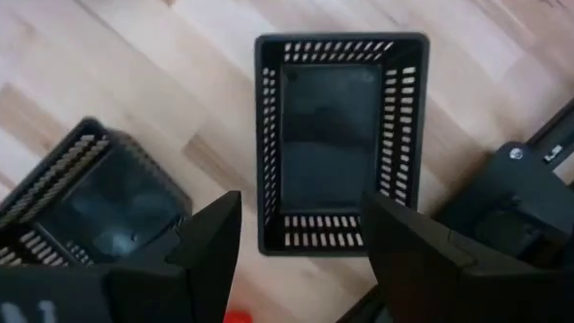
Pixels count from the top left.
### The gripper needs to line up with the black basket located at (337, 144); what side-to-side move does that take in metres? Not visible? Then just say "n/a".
right by 0.047 meters

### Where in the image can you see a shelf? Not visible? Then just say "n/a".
n/a

